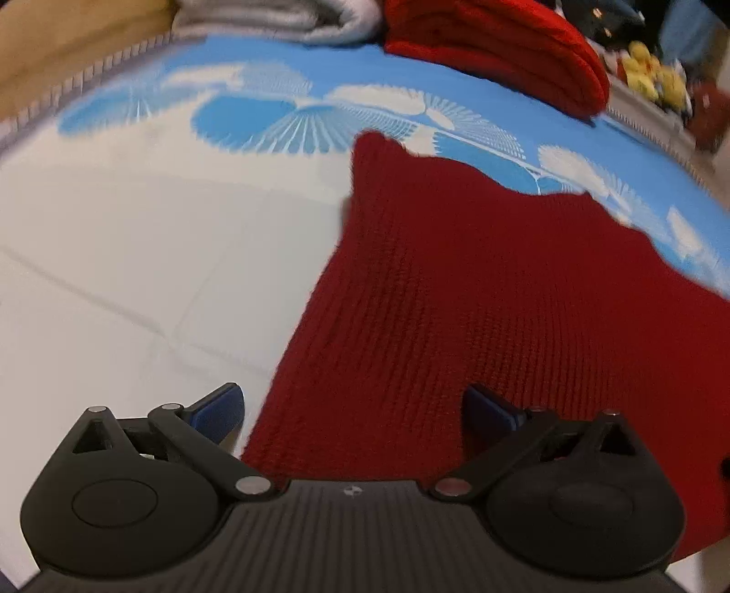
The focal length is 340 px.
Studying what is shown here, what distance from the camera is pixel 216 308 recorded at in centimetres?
19.4

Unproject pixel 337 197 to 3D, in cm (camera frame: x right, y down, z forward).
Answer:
(-1.5, -8.7, 26.8)

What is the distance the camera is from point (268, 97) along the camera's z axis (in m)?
0.386

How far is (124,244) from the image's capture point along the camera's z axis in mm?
212

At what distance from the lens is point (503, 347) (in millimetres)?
158

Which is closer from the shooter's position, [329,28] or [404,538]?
[404,538]

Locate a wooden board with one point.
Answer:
(68, 49)

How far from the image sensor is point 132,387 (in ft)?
0.511

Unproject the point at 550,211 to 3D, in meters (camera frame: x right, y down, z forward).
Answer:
(0.161, -0.077, 0.242)

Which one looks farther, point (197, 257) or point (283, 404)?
point (197, 257)

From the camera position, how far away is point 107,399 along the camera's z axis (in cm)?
14.8

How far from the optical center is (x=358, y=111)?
1.253 ft

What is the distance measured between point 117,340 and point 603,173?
67.3cm

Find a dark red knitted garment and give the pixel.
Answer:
[465,292]

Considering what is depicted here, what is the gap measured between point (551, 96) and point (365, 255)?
80.9cm

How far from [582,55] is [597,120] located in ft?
0.932

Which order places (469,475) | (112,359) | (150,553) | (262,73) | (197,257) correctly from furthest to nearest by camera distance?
1. (262,73)
2. (197,257)
3. (112,359)
4. (469,475)
5. (150,553)

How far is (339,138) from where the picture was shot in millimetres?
329

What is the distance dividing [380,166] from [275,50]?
0.583 metres
